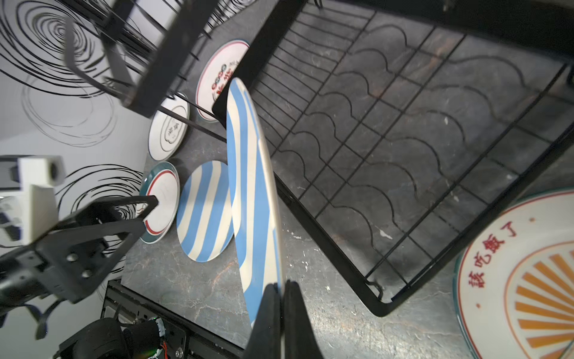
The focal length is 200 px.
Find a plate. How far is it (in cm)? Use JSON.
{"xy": [204, 211], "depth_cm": 44.7}
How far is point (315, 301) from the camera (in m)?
0.283
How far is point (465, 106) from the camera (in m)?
0.220
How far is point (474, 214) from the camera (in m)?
0.199
